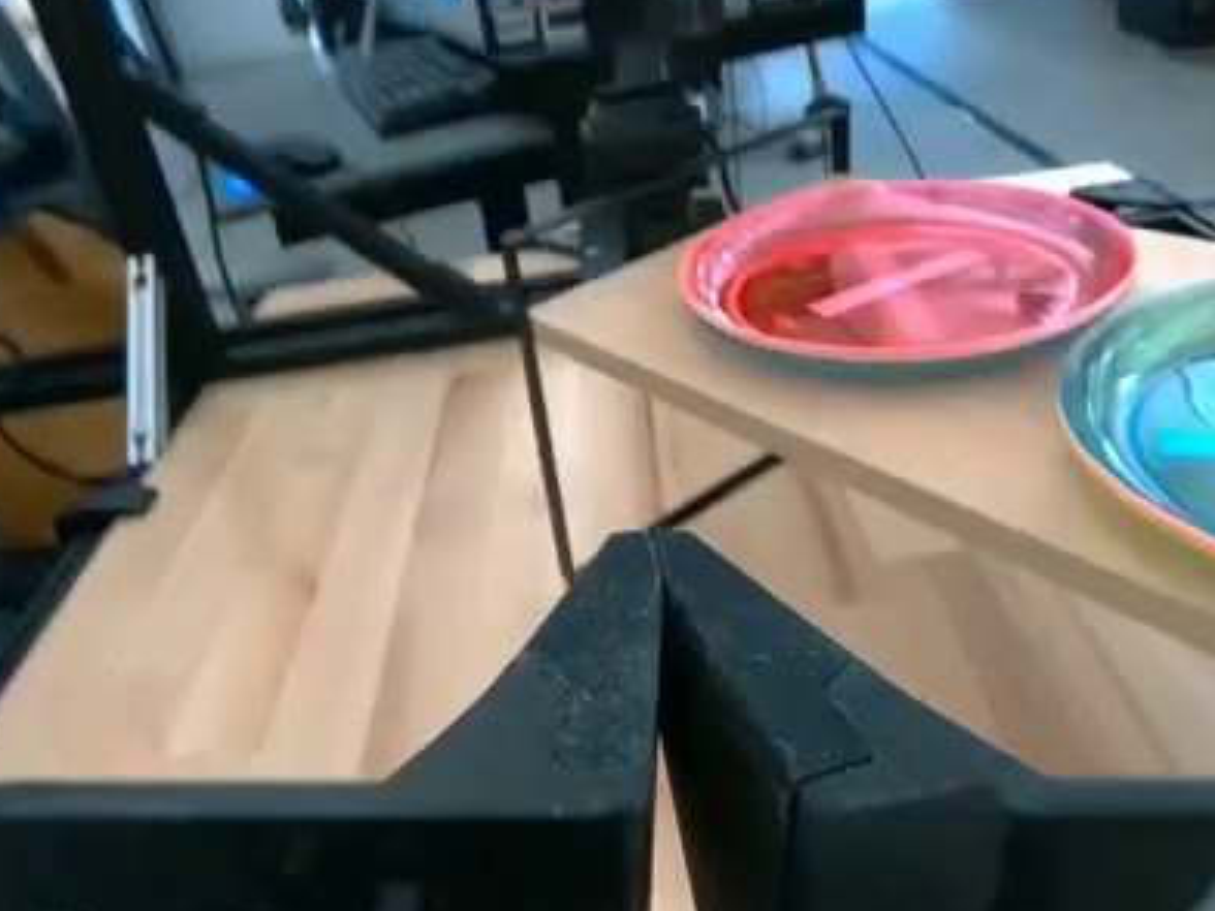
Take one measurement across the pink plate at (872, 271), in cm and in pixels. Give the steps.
Actual size: about 15.4 cm
Edge pixels: (683, 268), (1129, 278)
Size in pixels = sqrt((1129 - 683)^2 + (278 - 268)^2) = 446 px
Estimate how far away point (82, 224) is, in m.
1.191
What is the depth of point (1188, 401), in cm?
28.2
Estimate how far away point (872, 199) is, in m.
0.433
